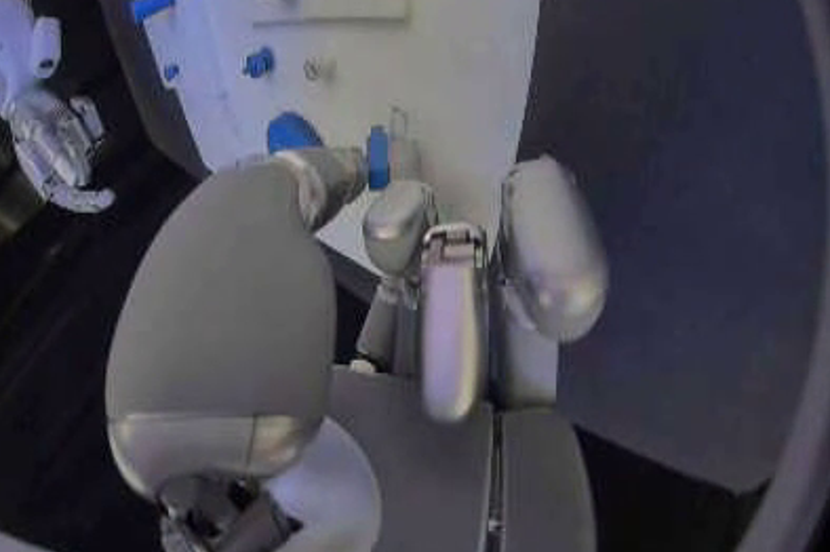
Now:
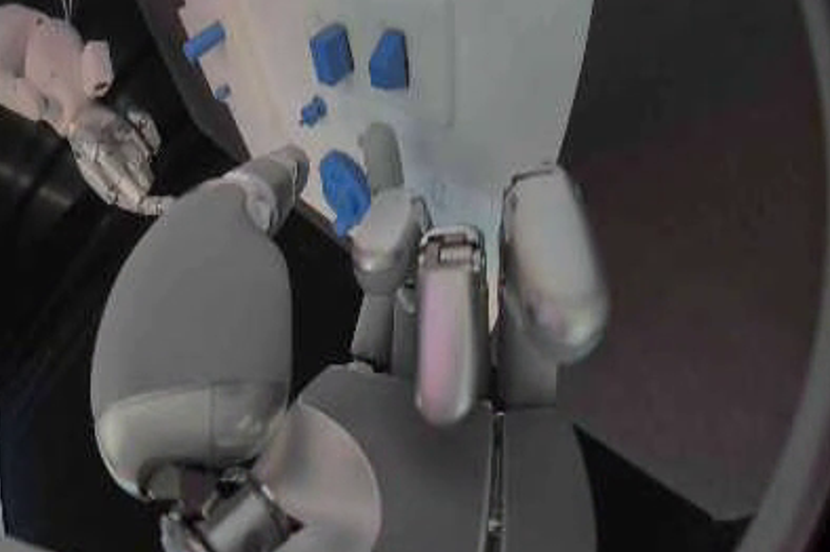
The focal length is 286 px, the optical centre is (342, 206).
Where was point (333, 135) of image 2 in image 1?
[281, 88]
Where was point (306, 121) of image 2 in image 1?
[251, 69]
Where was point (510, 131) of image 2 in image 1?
[478, 6]
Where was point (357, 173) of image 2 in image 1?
[306, 129]
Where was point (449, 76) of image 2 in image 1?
out of view
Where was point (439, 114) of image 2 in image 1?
[394, 5]
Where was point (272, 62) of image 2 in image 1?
[220, 16]
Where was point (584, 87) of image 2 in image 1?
out of view
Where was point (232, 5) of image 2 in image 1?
out of view
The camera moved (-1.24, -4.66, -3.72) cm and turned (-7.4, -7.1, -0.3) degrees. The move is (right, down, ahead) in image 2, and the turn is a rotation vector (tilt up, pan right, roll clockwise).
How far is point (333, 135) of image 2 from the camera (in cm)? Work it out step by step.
Match in image 1: (281, 88)
Lens distortion: too large to triangulate
Estimated depth ~ 23.3 cm
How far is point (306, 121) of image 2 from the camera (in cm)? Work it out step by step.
Match in image 1: (251, 69)
Lens distortion: too large to triangulate
Estimated depth ~ 21.5 cm
